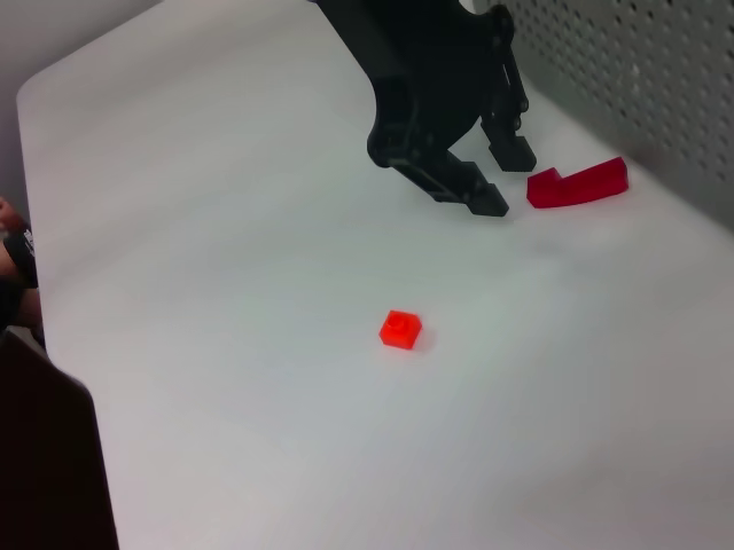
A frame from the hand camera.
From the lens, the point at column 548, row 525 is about 27.3 centimeters away.
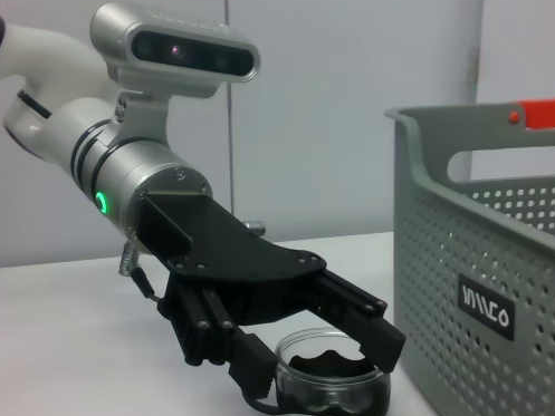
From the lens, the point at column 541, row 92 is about 76.0 centimeters away.
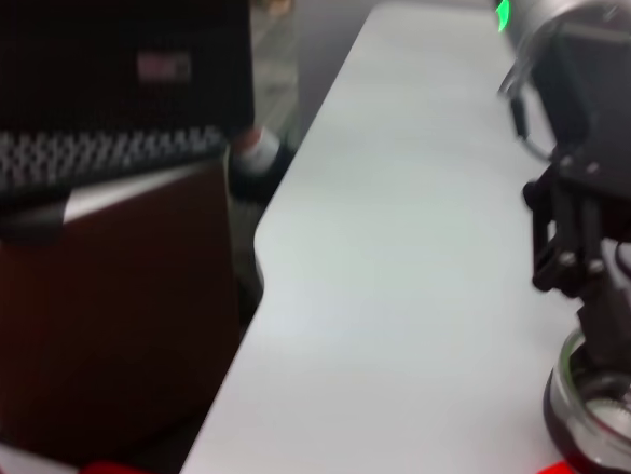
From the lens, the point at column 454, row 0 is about 70.0 centimeters away.
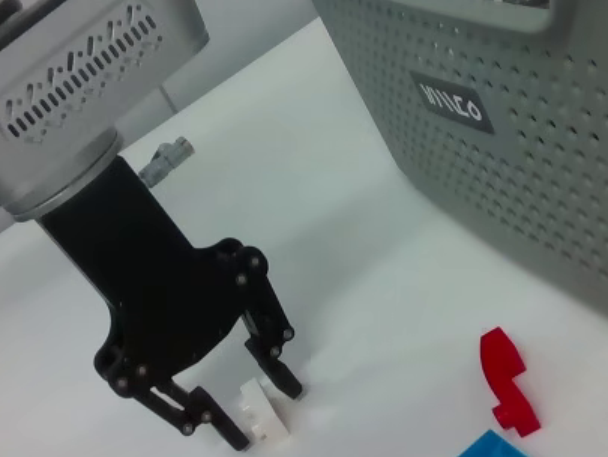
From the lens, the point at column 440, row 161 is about 44.4 centimeters away.
